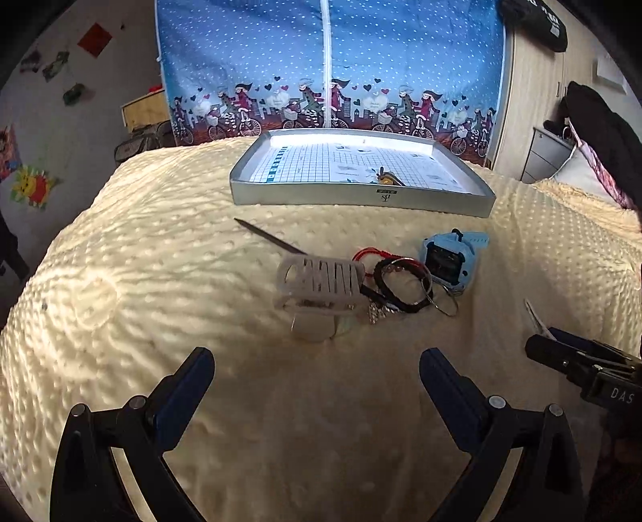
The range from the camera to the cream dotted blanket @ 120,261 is 17.7 centimeters.
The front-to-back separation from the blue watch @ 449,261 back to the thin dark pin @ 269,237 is 3.4 centimeters.
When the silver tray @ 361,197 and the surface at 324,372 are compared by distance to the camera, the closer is the surface at 324,372.
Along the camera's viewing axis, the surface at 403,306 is 18.0 centimeters out.
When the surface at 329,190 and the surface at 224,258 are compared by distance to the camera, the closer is the surface at 224,258.
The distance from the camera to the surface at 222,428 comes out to 9.9 centimeters.
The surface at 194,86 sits 73.7 centimeters from the camera.
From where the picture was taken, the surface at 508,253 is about 23.7 centimeters away.
